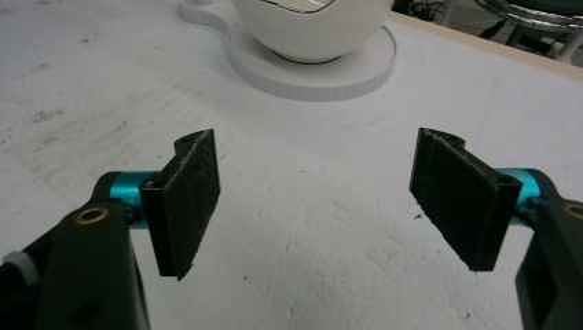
The camera is separated from point <242, 145> by 22cm.
Relative to the camera, point <528, 266> sits at a depth of 7cm.
Point <466, 66> lies at roughly 30cm from the camera.
Of point <462, 18> and the bowl near <310, 28>, nearest the camera position is the bowl near <310, 28>.
Between point <469, 239> and point <531, 140>, the distance is 21cm.
From where the picture was taken, point <215, 267> is about 16cm away.
Between point <531, 140> and point <469, 239>, the one that lies farther from the camera is point <531, 140>.
